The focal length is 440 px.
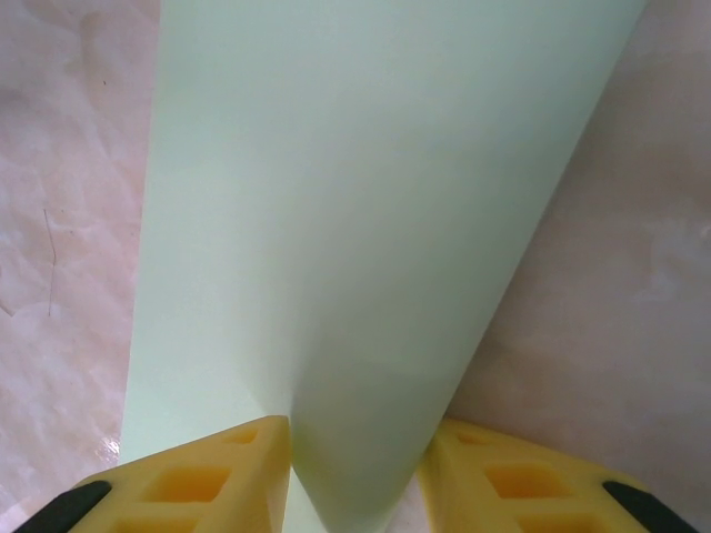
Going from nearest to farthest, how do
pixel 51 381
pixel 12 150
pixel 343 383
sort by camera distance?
pixel 343 383 → pixel 12 150 → pixel 51 381

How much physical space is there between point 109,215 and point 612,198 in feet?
0.389

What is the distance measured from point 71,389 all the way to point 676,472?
171 millimetres

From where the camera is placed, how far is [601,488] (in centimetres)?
6.1

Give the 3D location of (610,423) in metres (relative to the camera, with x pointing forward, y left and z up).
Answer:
(0.075, -0.044, -0.026)

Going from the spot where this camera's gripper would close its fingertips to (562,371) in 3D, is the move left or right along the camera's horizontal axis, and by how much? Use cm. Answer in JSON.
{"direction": "right", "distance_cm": 3.6}

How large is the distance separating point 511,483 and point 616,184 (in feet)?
0.165

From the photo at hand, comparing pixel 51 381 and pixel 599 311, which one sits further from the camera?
pixel 51 381

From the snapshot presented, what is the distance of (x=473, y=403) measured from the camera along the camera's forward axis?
3.35 inches

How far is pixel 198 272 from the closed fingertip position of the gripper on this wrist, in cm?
5.4

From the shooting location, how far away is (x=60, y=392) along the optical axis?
0.505ft

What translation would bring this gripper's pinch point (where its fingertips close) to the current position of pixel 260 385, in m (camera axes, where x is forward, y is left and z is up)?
(0.006, 0.022, 0.009)

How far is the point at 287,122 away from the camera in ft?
0.279

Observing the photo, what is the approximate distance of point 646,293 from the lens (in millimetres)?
68

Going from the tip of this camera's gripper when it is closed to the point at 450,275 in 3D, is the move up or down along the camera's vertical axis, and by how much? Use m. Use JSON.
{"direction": "up", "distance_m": 0.034}

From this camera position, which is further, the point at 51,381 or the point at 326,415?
the point at 51,381

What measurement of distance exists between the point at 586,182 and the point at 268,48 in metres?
0.062

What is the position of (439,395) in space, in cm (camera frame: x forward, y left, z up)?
(8.0, -1.5, -2.3)

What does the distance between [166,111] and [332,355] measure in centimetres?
6.7

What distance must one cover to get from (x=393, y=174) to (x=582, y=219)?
1.25 inches

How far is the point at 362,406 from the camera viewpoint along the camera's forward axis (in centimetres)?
8.4

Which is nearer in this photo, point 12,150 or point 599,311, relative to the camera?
point 599,311

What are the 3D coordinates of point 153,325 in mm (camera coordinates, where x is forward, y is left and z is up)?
(120, 56, -15)

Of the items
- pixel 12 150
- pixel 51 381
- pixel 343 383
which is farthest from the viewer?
pixel 51 381

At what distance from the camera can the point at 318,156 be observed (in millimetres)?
84

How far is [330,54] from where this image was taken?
0.255 feet

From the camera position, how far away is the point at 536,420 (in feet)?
0.264
